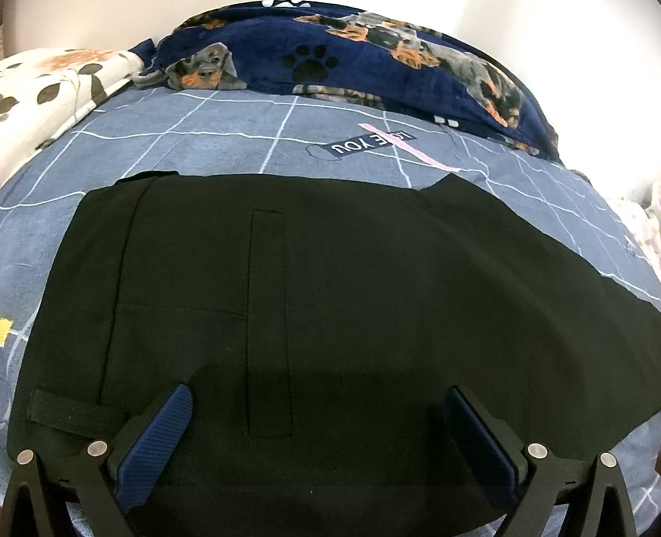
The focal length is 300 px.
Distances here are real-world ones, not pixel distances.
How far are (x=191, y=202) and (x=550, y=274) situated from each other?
258 mm

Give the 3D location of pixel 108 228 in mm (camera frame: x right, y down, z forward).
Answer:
(-113, -24, 122)

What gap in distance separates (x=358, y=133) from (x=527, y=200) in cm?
22.9

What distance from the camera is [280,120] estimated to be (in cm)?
31.1

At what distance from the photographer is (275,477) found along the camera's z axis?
83 mm

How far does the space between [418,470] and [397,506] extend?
0.68 inches

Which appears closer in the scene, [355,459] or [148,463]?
[148,463]

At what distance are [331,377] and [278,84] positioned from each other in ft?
1.36

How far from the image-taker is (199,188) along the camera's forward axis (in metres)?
0.15

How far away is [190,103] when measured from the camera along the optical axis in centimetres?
32.4

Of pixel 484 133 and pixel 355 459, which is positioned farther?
pixel 484 133

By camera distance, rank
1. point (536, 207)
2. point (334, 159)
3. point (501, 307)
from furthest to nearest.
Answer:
1. point (536, 207)
2. point (334, 159)
3. point (501, 307)

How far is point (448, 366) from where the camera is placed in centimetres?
12.6

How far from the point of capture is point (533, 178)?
0.39 metres

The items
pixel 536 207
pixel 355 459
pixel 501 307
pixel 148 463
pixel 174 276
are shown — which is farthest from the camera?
pixel 536 207

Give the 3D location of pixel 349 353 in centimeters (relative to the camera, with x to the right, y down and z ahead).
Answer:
(0.8, 3.5, 12.1)

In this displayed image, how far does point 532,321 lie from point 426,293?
3.02 inches

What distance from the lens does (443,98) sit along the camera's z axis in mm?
393

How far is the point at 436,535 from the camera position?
0.07 metres

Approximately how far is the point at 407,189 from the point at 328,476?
198 mm

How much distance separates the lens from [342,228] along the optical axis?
6.49 inches

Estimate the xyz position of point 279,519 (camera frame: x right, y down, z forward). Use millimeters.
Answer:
(-16, 82, 71)

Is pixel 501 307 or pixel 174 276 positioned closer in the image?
pixel 174 276
